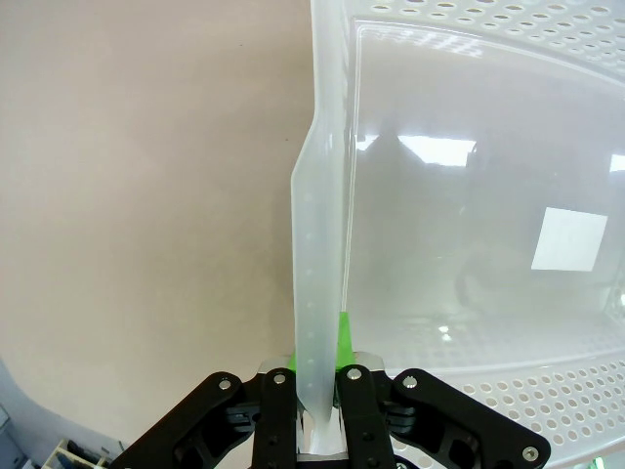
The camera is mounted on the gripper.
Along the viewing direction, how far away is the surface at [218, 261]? 20.3 centimetres
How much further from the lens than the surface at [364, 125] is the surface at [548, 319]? 4.0 centimetres
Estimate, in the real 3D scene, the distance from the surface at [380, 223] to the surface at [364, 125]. 5.6 centimetres
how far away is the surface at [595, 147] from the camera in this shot 15.3 centimetres
